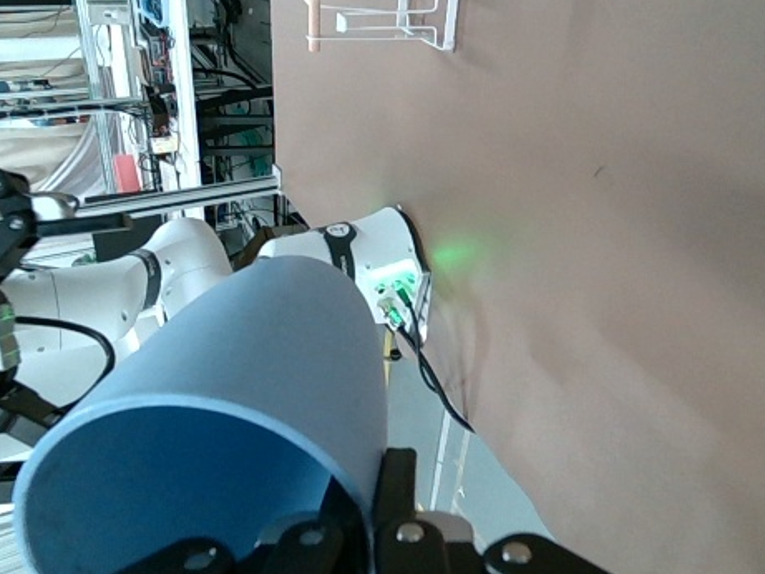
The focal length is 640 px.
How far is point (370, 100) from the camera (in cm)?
114.6
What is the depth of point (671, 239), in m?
0.622
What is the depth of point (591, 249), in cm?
72.2
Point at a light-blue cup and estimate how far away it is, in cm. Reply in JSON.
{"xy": [218, 437], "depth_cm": 20.0}
